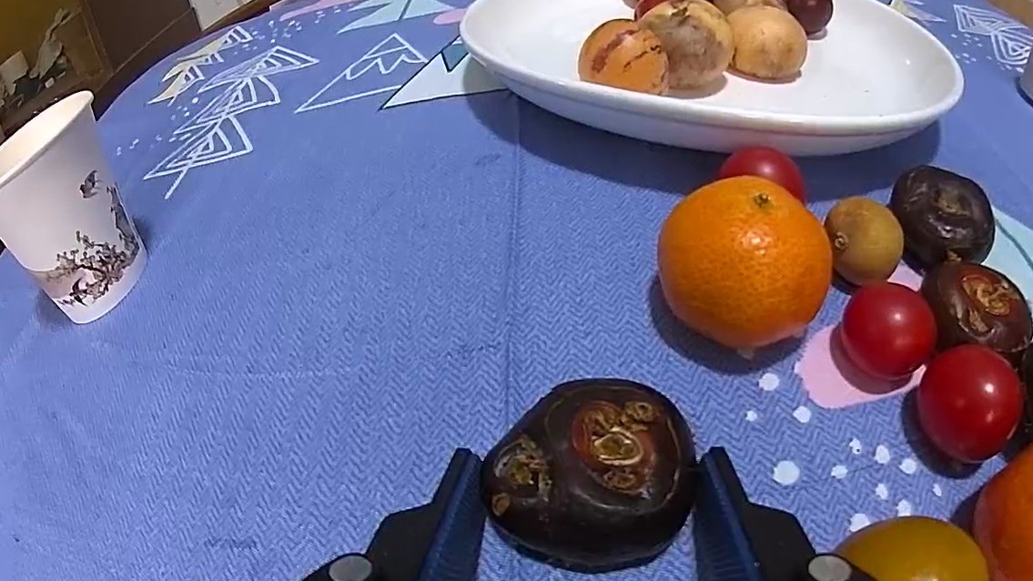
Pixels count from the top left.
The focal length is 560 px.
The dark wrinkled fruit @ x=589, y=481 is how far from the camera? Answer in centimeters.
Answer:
10.8 cm
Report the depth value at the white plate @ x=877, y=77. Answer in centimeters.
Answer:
25.4 cm
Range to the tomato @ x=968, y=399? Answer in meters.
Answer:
0.113 m
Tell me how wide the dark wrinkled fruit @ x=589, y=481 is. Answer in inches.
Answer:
1.6 in
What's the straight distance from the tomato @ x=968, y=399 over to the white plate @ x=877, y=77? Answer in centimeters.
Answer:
21.8 cm
